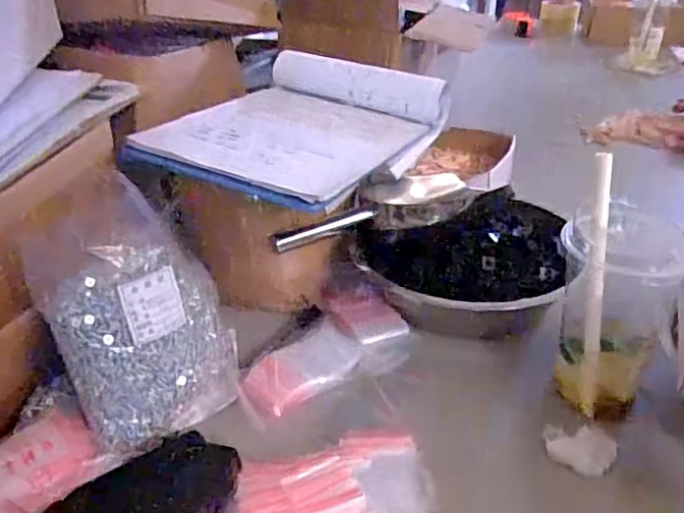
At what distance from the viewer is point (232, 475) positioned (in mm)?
446

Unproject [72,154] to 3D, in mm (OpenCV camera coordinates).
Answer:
(-229, -87, 515)

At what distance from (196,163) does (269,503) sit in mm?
292

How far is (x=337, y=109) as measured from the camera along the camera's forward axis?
27.60 inches

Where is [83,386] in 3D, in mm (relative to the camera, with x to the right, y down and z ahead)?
(-196, 98, 459)

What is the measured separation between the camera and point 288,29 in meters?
1.00

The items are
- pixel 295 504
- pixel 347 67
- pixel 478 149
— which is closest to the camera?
pixel 295 504

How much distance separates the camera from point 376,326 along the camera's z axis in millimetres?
595

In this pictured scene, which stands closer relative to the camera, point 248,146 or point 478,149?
point 248,146

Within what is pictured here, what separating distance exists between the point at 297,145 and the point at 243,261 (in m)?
0.13

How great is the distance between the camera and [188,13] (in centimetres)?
67.7

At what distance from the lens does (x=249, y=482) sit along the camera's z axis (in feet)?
1.44

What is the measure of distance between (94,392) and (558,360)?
0.38 meters

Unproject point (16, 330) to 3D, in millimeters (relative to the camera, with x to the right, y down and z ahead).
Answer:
(-242, 55, 452)

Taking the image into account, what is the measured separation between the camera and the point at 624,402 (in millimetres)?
501

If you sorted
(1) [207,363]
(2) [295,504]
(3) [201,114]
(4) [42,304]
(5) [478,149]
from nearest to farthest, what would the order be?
1. (2) [295,504]
2. (4) [42,304]
3. (1) [207,363]
4. (3) [201,114]
5. (5) [478,149]

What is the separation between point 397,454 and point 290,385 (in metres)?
0.11

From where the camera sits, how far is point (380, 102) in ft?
2.33

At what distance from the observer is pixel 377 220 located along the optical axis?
0.62 metres

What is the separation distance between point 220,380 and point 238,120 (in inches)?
11.06

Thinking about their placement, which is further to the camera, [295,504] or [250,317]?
[250,317]

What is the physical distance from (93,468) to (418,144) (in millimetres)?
461

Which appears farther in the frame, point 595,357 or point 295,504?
point 595,357
